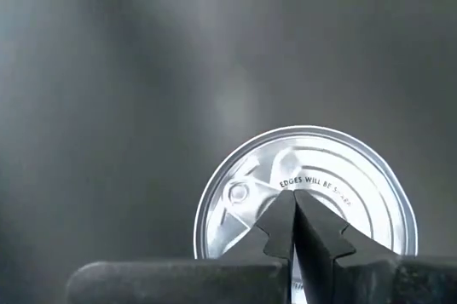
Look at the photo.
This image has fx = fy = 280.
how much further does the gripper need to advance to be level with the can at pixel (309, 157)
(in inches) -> Along where the gripper points, the separation between its tips and the can at pixel (309, 157) is 1.1 in.
